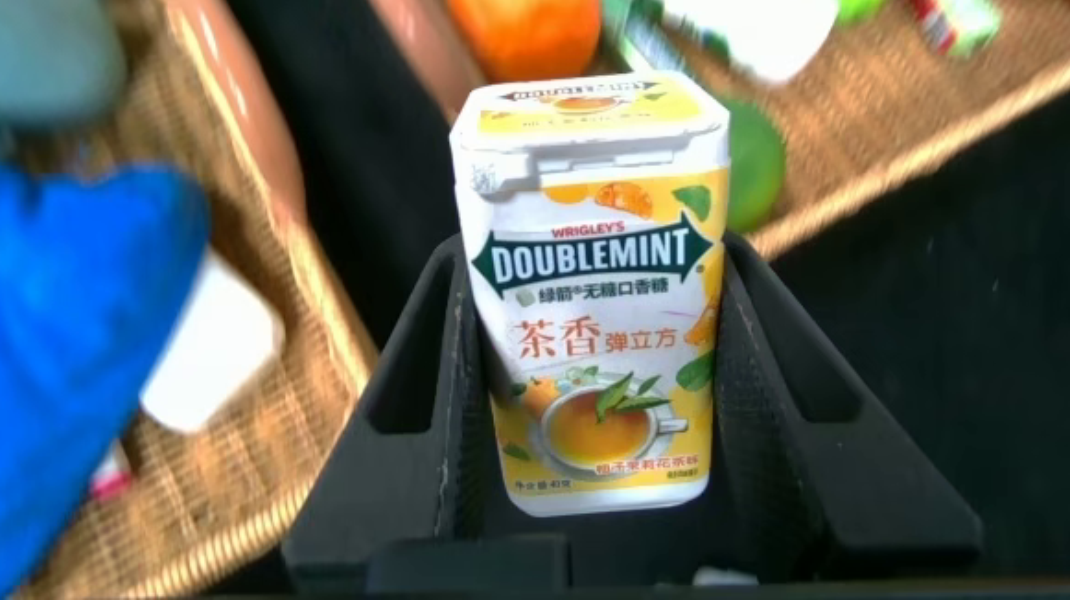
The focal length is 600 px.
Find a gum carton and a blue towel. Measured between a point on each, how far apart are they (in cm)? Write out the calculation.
Gum carton: pixel (593, 288), depth ~ 9.6 cm
Blue towel: pixel (63, 343), depth ~ 20.7 cm
Offset across the image ~ 17.8 cm
Depth offset = 20.7 - 9.6 = 11.1 cm
Straight-line distance = sqrt(offset across the image**2 + depth offset**2) = sqrt(17.8**2 + 11.1**2) = 21.0 cm
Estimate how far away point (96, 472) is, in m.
0.229
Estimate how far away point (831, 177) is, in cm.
30.9
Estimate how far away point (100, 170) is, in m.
0.284
